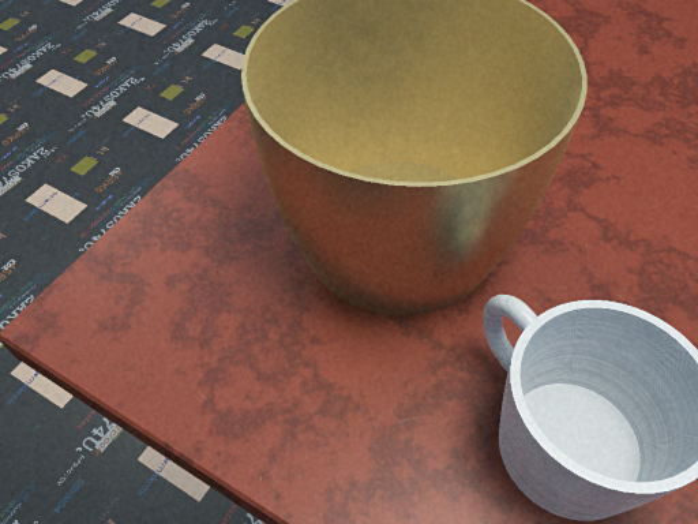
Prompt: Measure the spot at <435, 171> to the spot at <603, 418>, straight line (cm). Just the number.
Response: 19.0

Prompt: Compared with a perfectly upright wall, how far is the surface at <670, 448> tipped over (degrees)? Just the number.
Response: 6

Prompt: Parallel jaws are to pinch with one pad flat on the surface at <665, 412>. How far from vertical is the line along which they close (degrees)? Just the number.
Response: 84

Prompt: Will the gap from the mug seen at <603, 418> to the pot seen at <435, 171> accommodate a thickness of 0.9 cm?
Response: yes

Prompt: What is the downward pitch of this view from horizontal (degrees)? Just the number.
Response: 53

